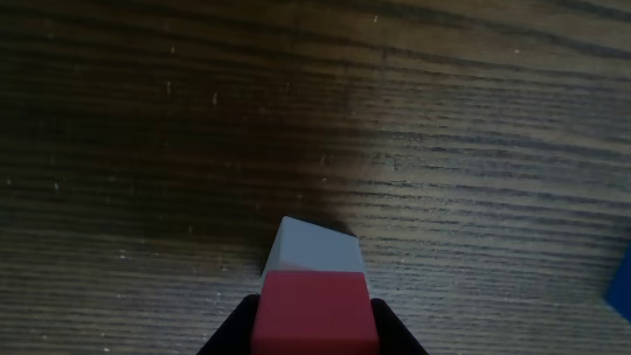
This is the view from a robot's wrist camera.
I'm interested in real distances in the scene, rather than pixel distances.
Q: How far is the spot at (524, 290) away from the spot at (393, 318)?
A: 3.1 inches.
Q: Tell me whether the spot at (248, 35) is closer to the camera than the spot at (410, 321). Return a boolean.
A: True
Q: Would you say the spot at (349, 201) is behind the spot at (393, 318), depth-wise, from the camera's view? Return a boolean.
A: True
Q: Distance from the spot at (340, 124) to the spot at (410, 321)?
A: 3.1 inches.
